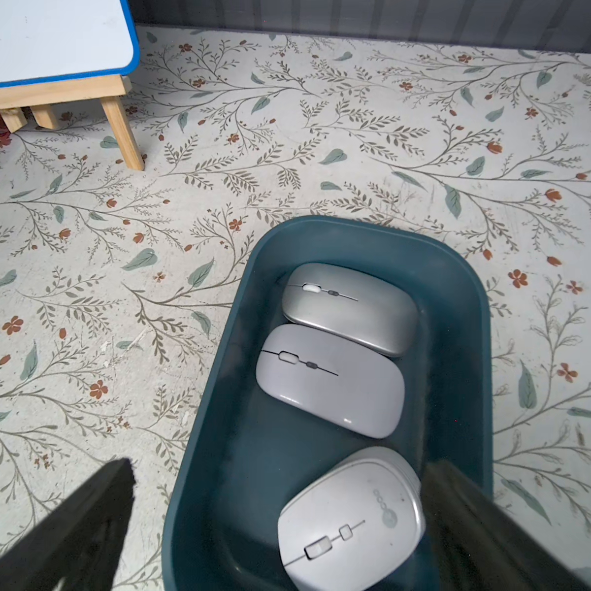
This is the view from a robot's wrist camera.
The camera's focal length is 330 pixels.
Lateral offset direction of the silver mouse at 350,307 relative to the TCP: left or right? right
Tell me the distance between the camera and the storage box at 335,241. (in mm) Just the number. 271
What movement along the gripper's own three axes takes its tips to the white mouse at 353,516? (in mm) right 42 / down 112 / forward 58
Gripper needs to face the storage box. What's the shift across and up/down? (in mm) right 41 / up 1
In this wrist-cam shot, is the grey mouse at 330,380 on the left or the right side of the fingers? right
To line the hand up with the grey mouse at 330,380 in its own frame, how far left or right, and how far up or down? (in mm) right 33 / down 72
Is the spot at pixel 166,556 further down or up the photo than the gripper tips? down
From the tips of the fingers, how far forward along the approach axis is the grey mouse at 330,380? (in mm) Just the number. 123
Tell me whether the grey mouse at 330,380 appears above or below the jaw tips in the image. above
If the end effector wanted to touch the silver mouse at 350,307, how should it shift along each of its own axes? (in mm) right 52 / down 40 / forward 166
